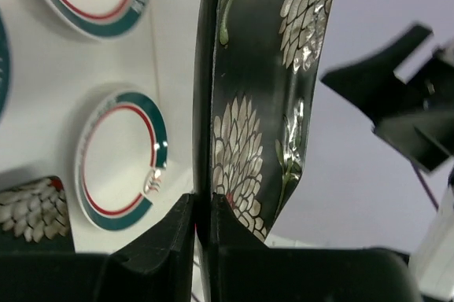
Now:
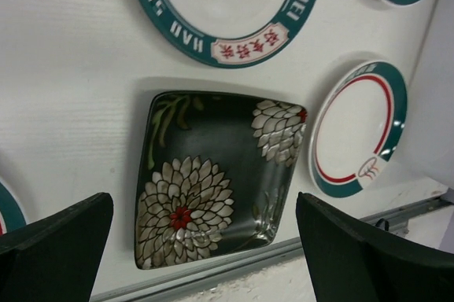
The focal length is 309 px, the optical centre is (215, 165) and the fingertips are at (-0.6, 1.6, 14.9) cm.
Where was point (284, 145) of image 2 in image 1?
[49, 219]
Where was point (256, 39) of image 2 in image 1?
out of view
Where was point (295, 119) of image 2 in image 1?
[49, 190]
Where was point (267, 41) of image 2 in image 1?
out of view
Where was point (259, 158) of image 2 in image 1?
[25, 246]
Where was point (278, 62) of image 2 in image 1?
out of view
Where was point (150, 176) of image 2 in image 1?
out of view
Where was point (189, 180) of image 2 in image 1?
out of view
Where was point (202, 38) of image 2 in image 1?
out of view
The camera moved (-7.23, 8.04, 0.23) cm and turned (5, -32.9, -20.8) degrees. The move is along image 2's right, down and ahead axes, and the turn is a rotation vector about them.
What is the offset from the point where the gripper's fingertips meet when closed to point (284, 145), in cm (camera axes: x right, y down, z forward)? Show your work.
Same point in image 1: (49, 219)
Lens distortion: small
Without the rotation = (49, 219) rotated by (-5, 32.9, 20.8) degrees = (224, 213)
Parallax in y = 213 - 145 = 68 px
Pixels from centre = 213 - 165 = 48 px
Depth = (focal length * move down - pixels from centre * move ahead) / parallax = (309 * 8.04 - 48 * 0.23) / 68 = (2484.36 - 11.04) / 68 = 2473.32 / 68 = 36.4 cm
Right of the camera = (x - centre x) * depth / focal length = (284 - 215) * 36.4 / 309 = 8.1 cm
Down from the camera = (y - centre y) * depth / focal length = (145 - 165) * 36.4 / 309 = -2.4 cm
From the fingertips = (right, down, depth) - fingertips = (8.1, -2.4, 36.4) - (-0.6, 1.6, 14.9) = (8.7, -4.0, 21.5) cm
Between the fingers? no
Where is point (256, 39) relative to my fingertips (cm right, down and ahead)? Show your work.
Same point in image 1: out of view, so can't triangulate
Depth by eye ≈ 30.5 cm
Right of the camera = (x - centre x) * depth / focal length = (256 - 215) * 30.5 / 309 = 4.0 cm
Down from the camera = (y - centre y) * depth / focal length = (39 - 165) * 30.5 / 309 = -12.4 cm
From the fingertips = (right, down, depth) - fingertips = (4.0, -12.4, 30.5) - (-0.6, 1.6, 14.9) = (4.6, -14.0, 15.6) cm
Between the fingers? no
